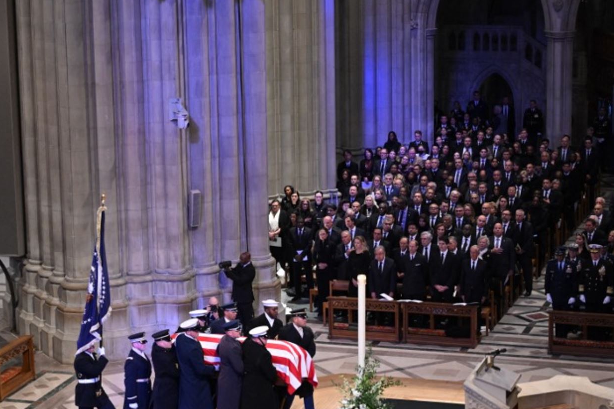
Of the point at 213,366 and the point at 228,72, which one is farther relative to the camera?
the point at 228,72

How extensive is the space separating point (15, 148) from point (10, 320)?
9.62 feet

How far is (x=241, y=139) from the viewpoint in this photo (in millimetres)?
21039

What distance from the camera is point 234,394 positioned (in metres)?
15.9

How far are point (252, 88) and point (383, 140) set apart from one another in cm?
1323

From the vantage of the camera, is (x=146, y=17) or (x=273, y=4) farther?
(x=273, y=4)

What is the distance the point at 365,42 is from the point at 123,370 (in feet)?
53.7

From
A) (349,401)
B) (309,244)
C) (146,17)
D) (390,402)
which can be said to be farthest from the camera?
(309,244)

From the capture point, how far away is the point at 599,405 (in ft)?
40.6

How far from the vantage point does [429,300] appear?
21.2 m

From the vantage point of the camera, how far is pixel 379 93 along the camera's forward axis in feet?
112

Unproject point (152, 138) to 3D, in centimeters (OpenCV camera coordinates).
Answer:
(-232, -99, 2023)

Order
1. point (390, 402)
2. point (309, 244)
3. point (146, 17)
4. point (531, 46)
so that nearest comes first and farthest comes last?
point (390, 402) < point (146, 17) < point (309, 244) < point (531, 46)

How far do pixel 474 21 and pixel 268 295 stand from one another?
1902cm

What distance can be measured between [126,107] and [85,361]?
17.4 ft

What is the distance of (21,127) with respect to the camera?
68.9 feet

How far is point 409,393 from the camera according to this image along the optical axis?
56.5ft

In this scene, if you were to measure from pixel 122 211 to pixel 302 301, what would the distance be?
4623mm

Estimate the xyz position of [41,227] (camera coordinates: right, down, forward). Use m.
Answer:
(-4.15, 0.35, 21.07)

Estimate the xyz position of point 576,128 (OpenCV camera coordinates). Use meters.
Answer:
(7.25, -2.04, 36.62)

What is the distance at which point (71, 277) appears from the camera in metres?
20.3

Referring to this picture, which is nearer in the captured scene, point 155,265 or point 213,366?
point 213,366

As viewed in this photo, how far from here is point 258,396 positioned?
51.7ft
